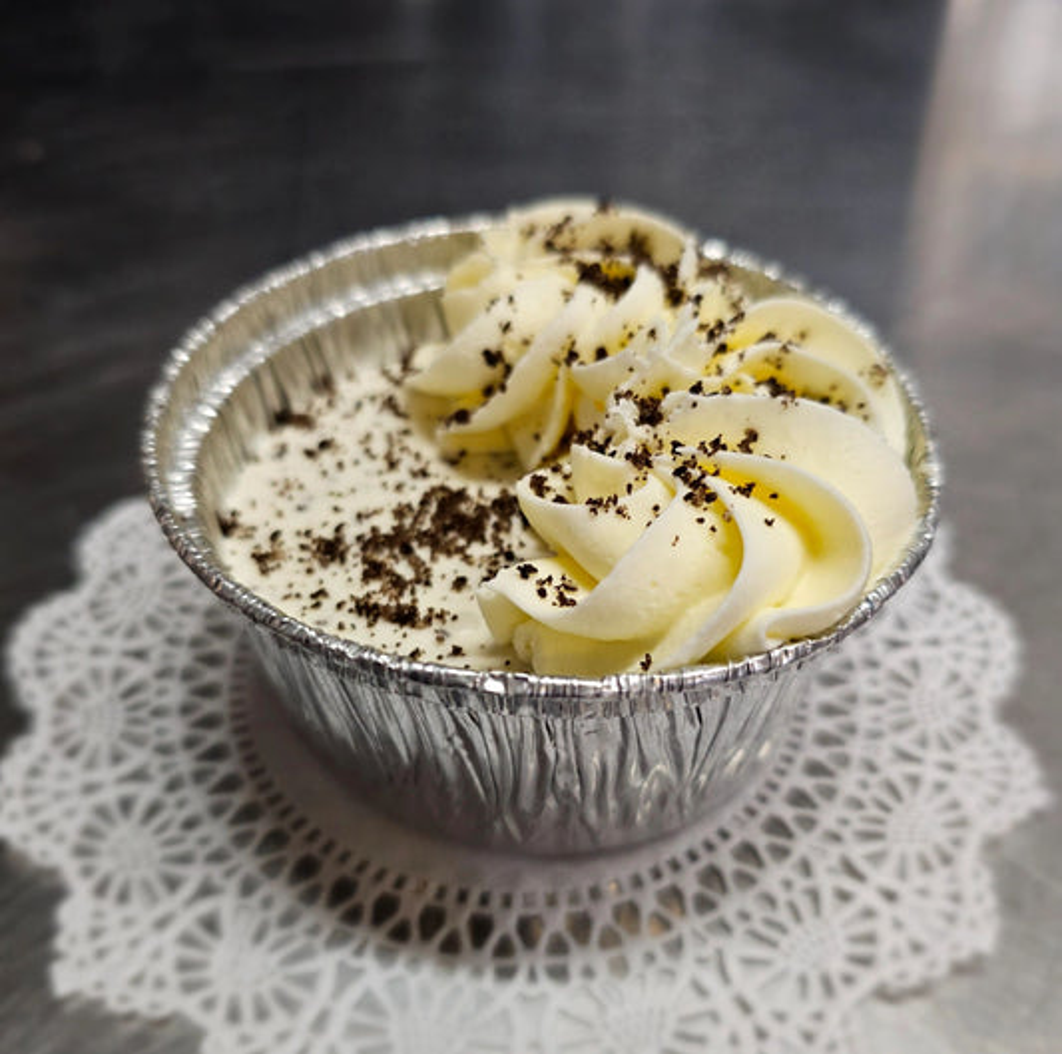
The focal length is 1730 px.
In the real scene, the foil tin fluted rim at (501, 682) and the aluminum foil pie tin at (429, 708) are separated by 1.0 centimetres, point to point.
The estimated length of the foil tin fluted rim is 8.2 centimetres.
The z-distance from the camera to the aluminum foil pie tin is 18.9 centimetres.
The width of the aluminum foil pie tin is 8.2 centimetres.
